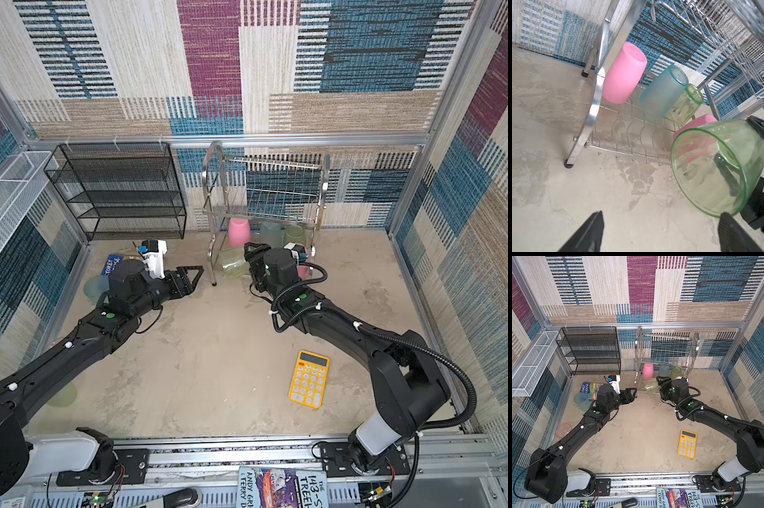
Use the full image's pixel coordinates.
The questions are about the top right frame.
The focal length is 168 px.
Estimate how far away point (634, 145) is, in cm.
42.0
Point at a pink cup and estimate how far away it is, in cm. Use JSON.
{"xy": [624, 72], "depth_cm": 32.2}
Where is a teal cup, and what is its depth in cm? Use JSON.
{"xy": [661, 92], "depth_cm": 38.0}
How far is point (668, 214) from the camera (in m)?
0.382
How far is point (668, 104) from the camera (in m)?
0.402
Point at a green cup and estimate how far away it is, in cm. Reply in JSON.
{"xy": [686, 105], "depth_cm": 43.2}
